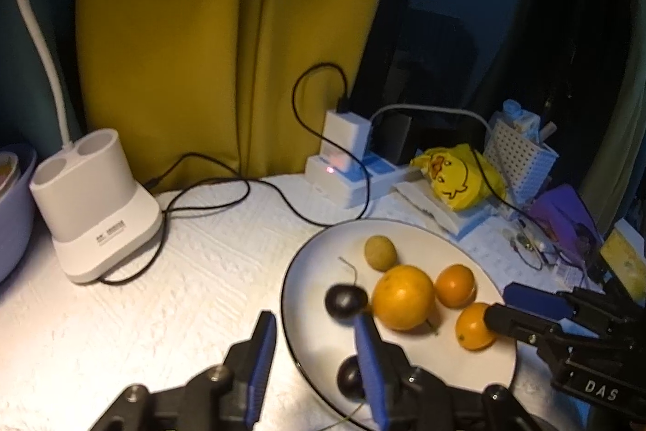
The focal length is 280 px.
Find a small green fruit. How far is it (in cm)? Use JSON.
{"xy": [380, 251], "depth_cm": 21.3}
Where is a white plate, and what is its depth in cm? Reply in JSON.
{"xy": [329, 247], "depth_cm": 21.0}
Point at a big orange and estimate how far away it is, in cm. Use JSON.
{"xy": [403, 295], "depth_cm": 16.3}
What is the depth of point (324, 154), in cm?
29.8
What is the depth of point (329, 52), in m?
0.22
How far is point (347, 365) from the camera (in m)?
0.14
